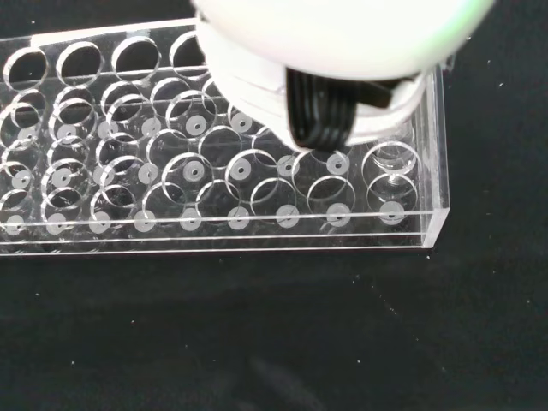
Operator: please estimate depth for the spot at pixel (153, 201)
Give it in inches. Reply in plain English.
Robot: Depth: 10in.
Operator: Distance of the spot at pixel (286, 310) from the lens? Give it in inches. Reply in plain English.
Robot: Around 9in.
Operator: In this picture, how far from the camera is the spot at pixel (280, 250)? Give it in inches. Reply in plain English.
Robot: It's 10in away.
